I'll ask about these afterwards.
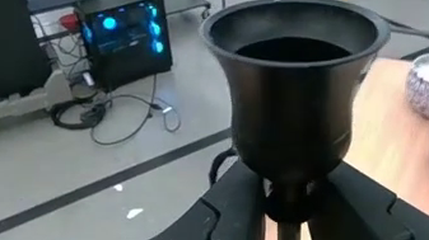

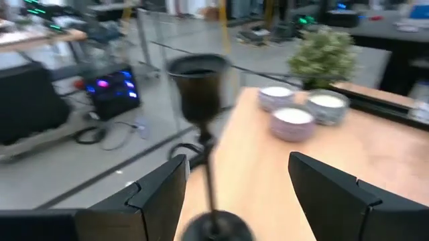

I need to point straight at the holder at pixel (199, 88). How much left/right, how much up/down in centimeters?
The end effector points straight at the holder at pixel (199, 88) after shifting 1.8 cm to the left and 3.6 cm up.

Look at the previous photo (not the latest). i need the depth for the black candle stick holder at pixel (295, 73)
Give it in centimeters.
In camera coordinates, the black candle stick holder at pixel (295, 73) has a depth of 7.0 cm.

